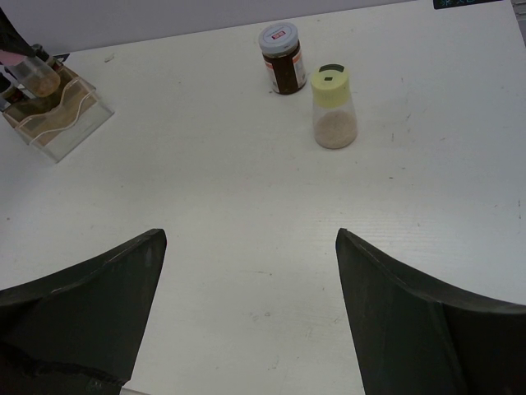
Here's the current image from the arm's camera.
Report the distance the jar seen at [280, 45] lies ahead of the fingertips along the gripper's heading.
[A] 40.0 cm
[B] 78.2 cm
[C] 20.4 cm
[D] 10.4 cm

A

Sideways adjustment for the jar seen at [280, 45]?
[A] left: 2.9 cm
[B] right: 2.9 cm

B

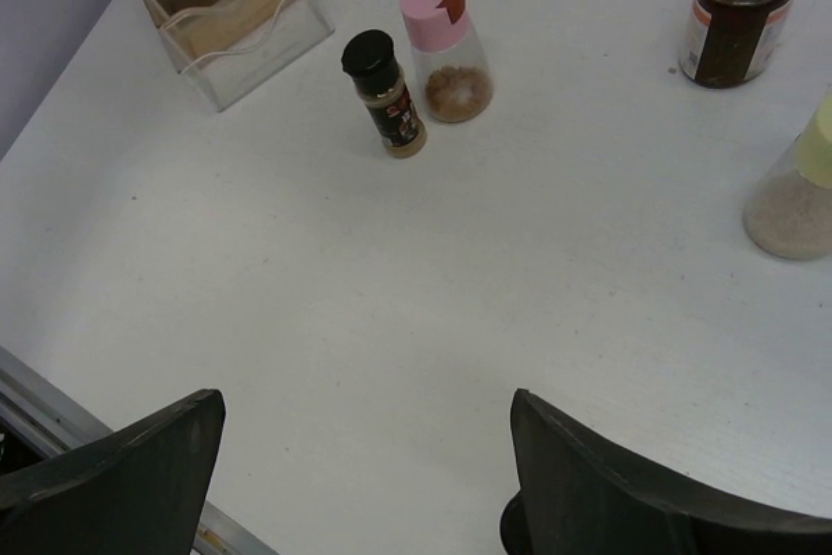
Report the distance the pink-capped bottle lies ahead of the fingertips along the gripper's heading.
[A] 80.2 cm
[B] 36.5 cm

B

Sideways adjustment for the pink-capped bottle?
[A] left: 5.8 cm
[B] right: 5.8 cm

B

